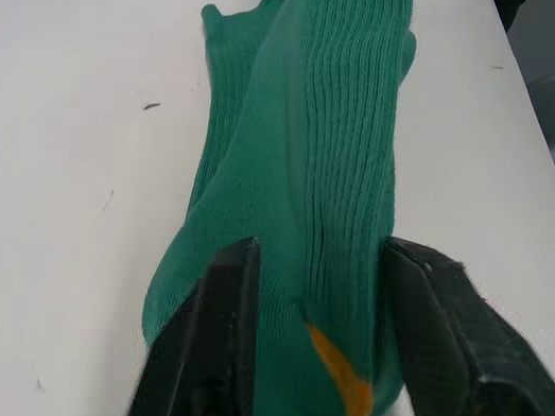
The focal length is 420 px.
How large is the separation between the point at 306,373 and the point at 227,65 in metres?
0.136

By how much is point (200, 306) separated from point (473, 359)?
0.042 m

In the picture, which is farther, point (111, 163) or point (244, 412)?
point (111, 163)

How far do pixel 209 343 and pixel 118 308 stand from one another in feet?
0.260

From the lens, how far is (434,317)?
6.7 cm

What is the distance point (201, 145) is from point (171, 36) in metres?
0.077

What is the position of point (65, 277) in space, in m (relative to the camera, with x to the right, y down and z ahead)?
(-0.071, 0.023, 0.138)

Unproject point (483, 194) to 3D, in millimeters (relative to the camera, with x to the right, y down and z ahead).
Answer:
(75, -5, 151)

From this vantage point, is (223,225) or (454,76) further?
(454,76)

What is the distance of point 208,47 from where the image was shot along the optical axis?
0.633 feet

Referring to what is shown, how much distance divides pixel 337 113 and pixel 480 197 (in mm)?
74

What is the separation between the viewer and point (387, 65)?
0.363 ft

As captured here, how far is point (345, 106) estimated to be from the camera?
0.360 ft

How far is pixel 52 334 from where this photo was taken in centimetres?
12.7

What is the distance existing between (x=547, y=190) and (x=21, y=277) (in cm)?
18.9

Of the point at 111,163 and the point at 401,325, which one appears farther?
the point at 111,163

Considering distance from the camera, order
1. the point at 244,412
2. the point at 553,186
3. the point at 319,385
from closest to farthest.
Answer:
1. the point at 244,412
2. the point at 319,385
3. the point at 553,186

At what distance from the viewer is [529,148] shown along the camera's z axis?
163 mm

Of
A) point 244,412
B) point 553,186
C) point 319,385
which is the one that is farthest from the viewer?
point 553,186

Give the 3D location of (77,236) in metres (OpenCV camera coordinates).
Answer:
(-0.071, 0.010, 0.147)

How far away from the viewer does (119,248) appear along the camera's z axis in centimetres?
14.3

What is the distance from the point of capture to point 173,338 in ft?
0.215

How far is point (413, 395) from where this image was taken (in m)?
0.075
